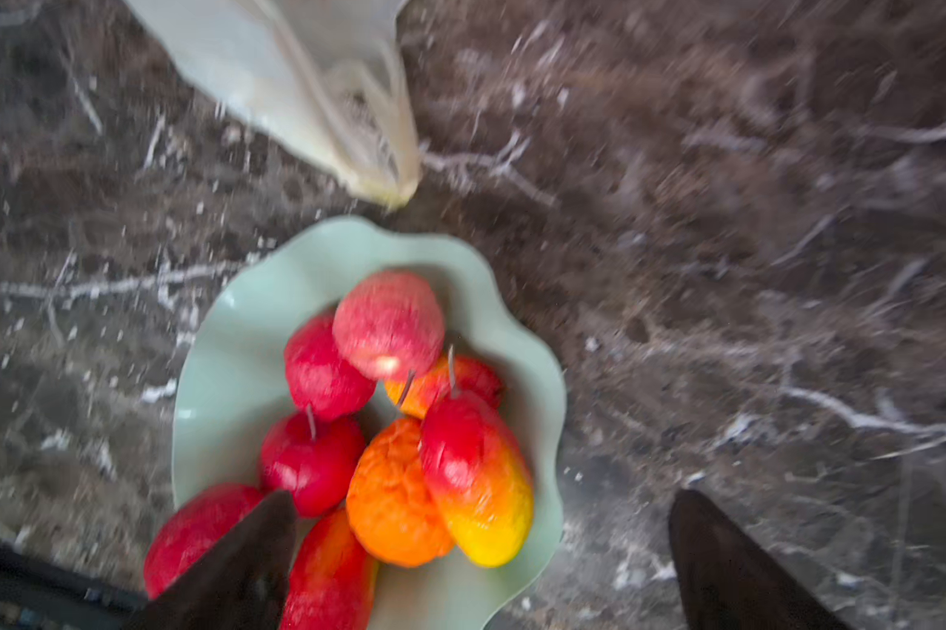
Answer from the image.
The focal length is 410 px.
Prompt: How far does the red apple at column 387, row 320 lie from the point of view of this shot?
A: 6.0 cm B: 3.2 cm C: 20.6 cm D: 11.1 cm
Response: C

Prompt: What would you say the width of the red apple at column 387, row 320 is?
A: 27.0 cm B: 5.6 cm C: 59.3 cm D: 12.3 cm
Response: B

Prompt: Camera distance of the red fruit at column 209, row 515?
A: 37.1 cm B: 20.8 cm C: 11.7 cm
Response: B

Prompt: Roughly how far is the red fruit at column 209, row 515 from the red apple at column 387, row 320 in the actual scene?
A: 13.0 cm B: 7.7 cm C: 4.6 cm D: 22.0 cm
Response: A

